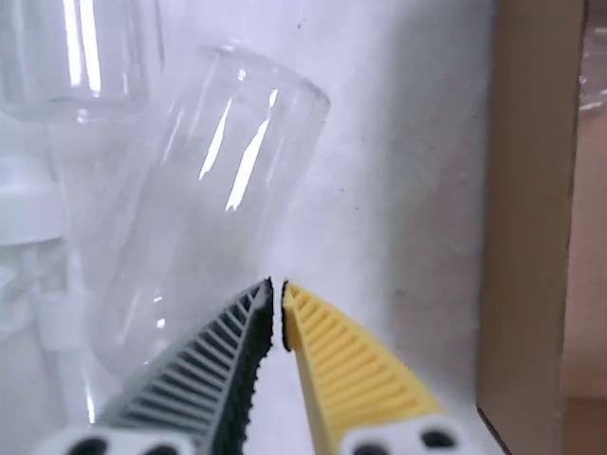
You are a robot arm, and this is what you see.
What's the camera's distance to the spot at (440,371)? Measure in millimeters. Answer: 150
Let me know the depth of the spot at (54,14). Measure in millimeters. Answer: 138
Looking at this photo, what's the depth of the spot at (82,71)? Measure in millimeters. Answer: 139
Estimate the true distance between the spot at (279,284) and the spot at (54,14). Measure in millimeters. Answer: 114
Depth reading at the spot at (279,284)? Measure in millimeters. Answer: 148
